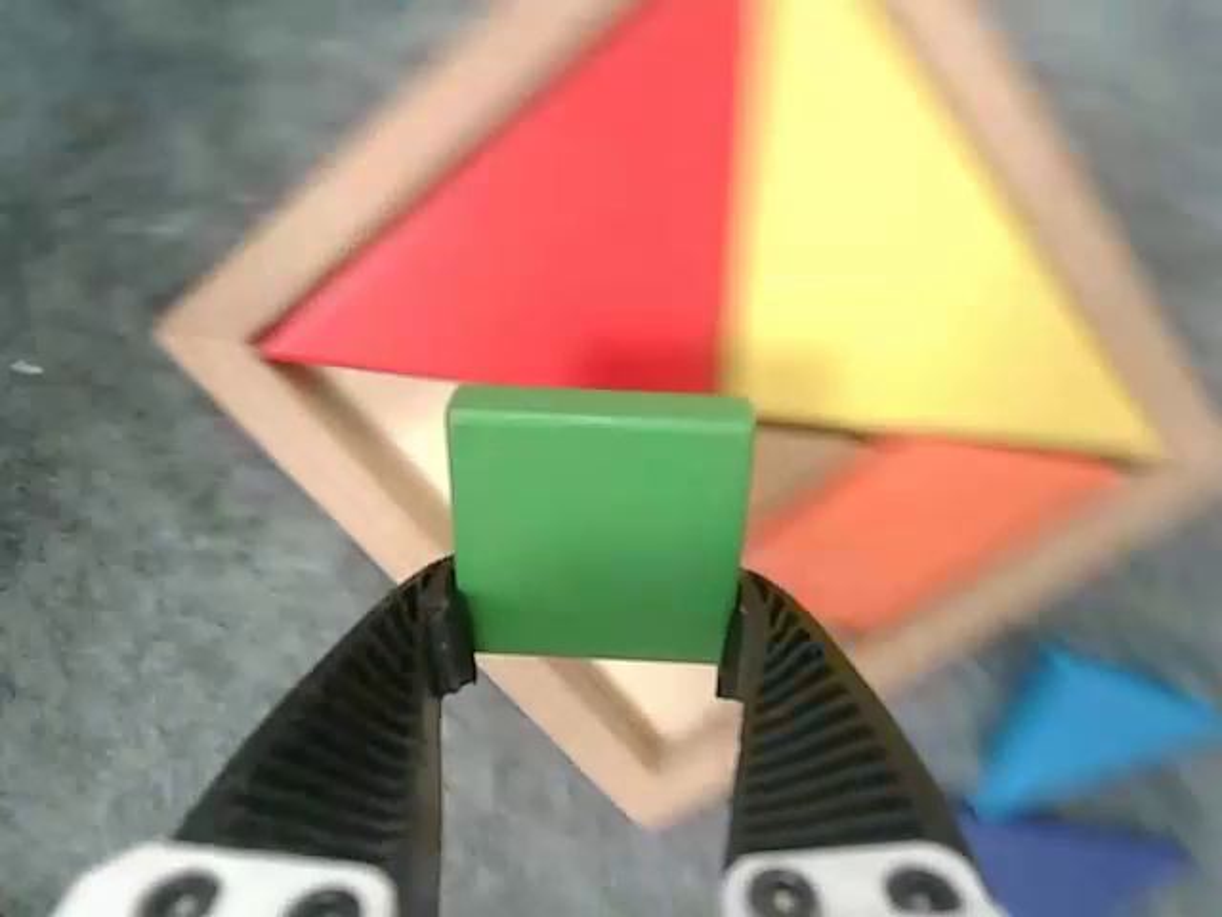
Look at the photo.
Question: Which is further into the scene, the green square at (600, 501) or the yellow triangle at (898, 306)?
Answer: the yellow triangle

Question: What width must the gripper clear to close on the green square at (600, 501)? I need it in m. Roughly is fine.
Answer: 0.04 m

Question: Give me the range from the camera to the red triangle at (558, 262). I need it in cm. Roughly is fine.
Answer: 14 cm

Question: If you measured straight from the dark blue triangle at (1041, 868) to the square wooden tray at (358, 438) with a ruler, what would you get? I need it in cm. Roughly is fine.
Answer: 16 cm

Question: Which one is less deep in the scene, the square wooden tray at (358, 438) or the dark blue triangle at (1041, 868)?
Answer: the square wooden tray

